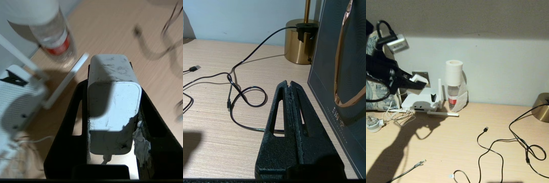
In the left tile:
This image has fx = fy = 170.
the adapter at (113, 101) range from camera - 3.7 inches
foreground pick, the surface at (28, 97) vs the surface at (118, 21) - the surface at (28, 97)
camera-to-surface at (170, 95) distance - 16.4 inches
